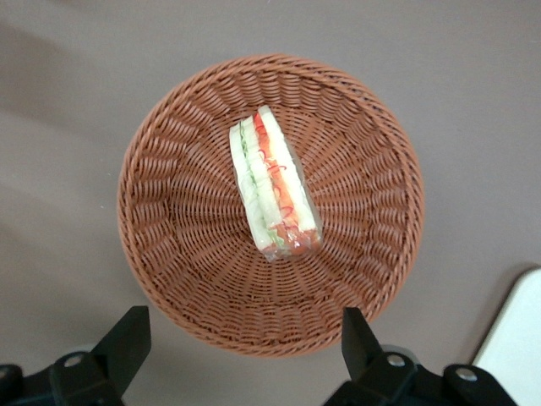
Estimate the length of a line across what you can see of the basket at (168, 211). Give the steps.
Real span: about 29.1 cm
Edges: (140, 282), (401, 128)
Span in the image = sqrt((401 - 140)^2 + (282 - 128)^2) = 303 px
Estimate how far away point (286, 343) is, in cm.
33.3
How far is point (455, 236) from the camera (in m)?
0.368
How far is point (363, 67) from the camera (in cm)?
34.5
